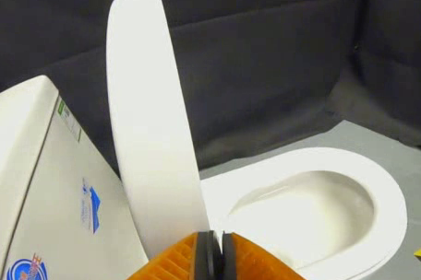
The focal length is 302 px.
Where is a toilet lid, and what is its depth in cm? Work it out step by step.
Location: (150, 132)
Opposite edges: (112, 131), (186, 115)
Apparent size = sqrt((186 - 112)^2 + (131 - 115)^2) = 76 px
Actual size ≈ 3.4 cm
Depth = focal length * actual size / apparent size = 302 * 3.4 / 76 = 13.5 cm
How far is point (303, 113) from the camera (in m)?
1.178
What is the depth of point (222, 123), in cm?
105.4
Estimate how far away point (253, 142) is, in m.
1.132
